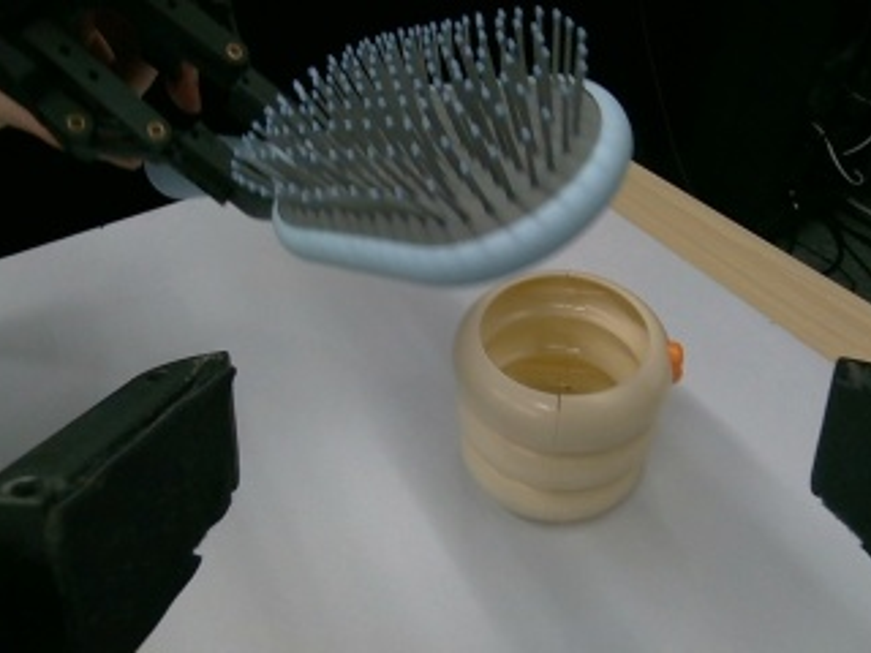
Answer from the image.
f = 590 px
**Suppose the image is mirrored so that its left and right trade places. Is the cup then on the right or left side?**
left

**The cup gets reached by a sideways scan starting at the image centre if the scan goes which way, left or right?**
right

